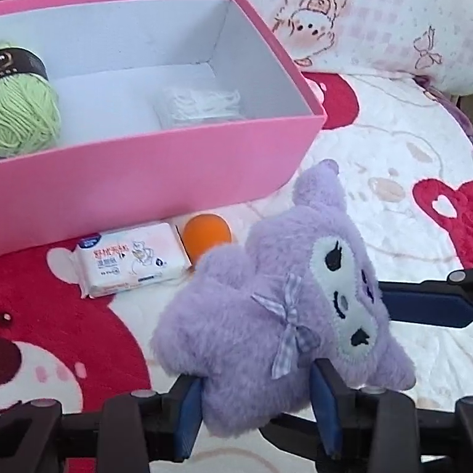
> If the tissue pack were in the middle of the frame, which direction, right or left, would the camera turn to put the purple plush toy there instead?
A) left
B) right
B
> Suppose the image is mirrored across its horizontal midline. Is the tissue pack then left or right of centre?
A) left
B) right
A
> Sorting objects by depth in ascending order, with depth measured from the camera, which comes first, the purple plush toy or the tissue pack?
A) the purple plush toy
B) the tissue pack
A
